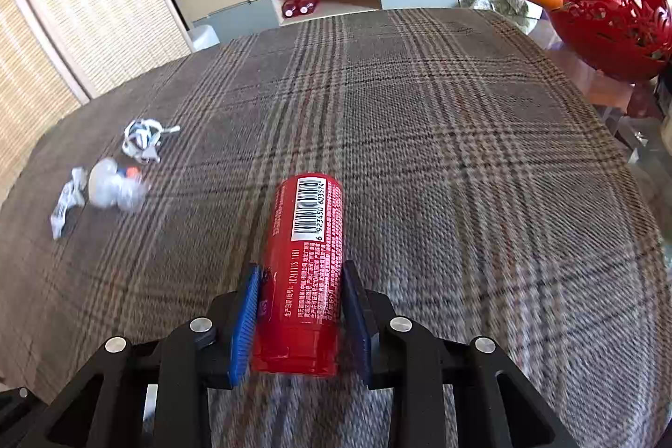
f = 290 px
How far away from the viewer does the plaid cloth sit? Roughly is fine. Answer: Roughly 125 millimetres.
Give your best guess for how wide the red container located at x=299, y=303 is. Roughly is fine. Answer: Roughly 30 millimetres.
In this picture, how far from the camera is the red container located at x=299, y=303? Roughly is fine. Answer: Roughly 101 millimetres.
